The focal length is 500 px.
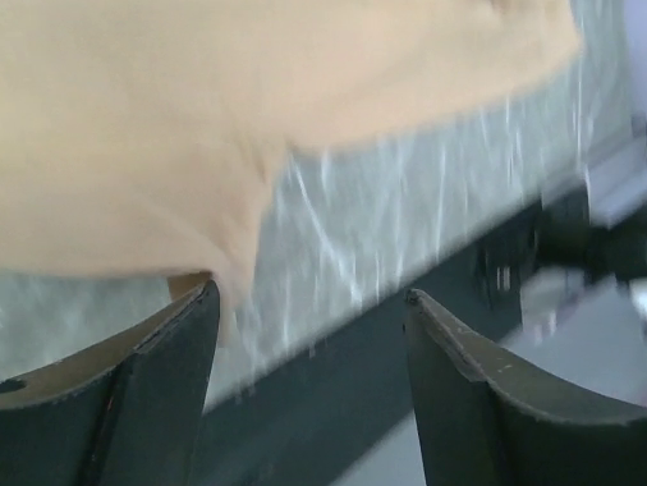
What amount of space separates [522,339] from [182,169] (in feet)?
1.349

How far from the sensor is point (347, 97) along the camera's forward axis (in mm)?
362

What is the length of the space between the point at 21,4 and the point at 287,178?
6.80 inches

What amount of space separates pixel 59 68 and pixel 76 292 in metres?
0.116

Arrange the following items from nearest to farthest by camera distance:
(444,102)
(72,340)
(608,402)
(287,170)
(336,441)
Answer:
(608,402) → (72,340) → (287,170) → (336,441) → (444,102)

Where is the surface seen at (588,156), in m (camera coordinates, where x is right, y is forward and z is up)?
(0.313, 0.581, 0.102)

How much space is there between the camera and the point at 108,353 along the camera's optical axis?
9.3 centimetres

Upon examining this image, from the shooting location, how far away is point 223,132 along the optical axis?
0.309 metres

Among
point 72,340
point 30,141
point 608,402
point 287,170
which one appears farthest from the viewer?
point 287,170

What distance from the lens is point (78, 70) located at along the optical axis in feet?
0.844

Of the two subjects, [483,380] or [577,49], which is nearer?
[483,380]

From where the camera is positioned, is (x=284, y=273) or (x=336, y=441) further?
(x=336, y=441)

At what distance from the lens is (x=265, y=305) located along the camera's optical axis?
0.343m

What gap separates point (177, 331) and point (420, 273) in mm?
341

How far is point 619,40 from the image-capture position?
0.596m

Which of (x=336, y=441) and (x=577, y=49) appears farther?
(x=577, y=49)

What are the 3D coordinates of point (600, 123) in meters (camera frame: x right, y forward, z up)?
(0.333, 0.591, 0.144)

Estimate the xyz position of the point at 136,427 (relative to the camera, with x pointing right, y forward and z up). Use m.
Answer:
(-0.033, 0.089, -0.033)

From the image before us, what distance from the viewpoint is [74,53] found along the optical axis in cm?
25.5

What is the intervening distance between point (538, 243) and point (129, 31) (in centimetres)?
41.7

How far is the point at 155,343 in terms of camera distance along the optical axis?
98 millimetres

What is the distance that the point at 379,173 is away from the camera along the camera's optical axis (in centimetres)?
38.9

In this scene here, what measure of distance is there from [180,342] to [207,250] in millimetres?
205
